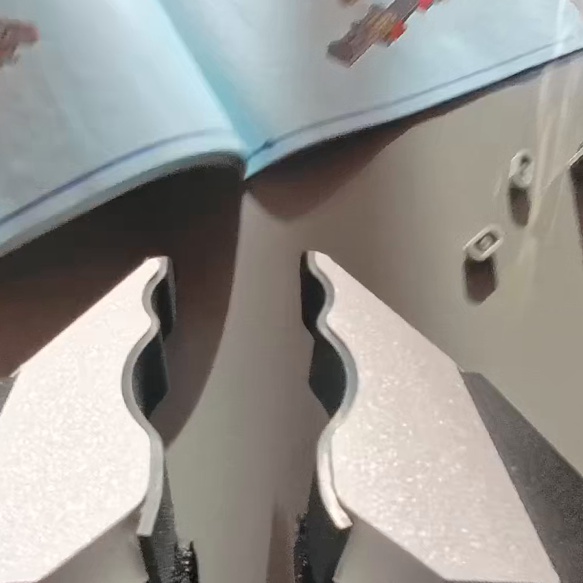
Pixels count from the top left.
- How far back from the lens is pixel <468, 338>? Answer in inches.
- 7.5 inches
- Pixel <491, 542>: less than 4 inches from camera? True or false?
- True
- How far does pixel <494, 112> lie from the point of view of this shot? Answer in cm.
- 23.6 centimetres
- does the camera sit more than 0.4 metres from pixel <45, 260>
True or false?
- False
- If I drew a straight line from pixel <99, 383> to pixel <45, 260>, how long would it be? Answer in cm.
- 7.9 centimetres
